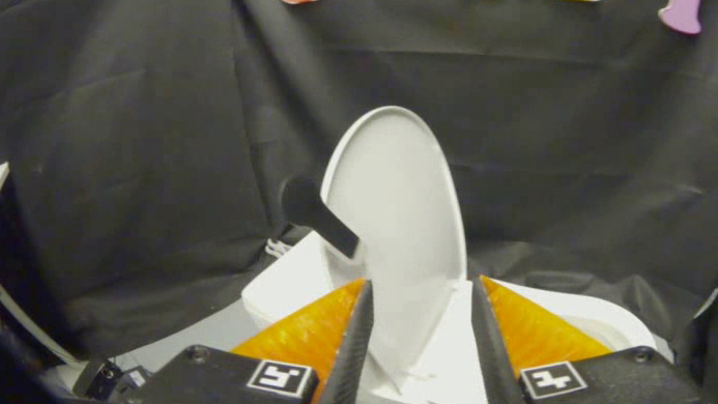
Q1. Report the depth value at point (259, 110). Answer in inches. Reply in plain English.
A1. In camera coordinates, point (259, 110) has a depth of 52.5 inches.

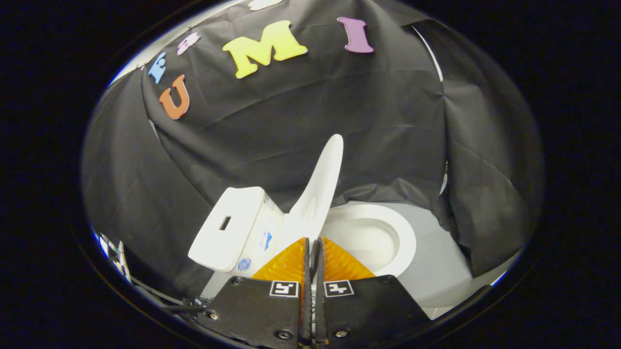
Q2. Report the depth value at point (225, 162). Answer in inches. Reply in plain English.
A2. In camera coordinates, point (225, 162) has a depth of 42.2 inches.

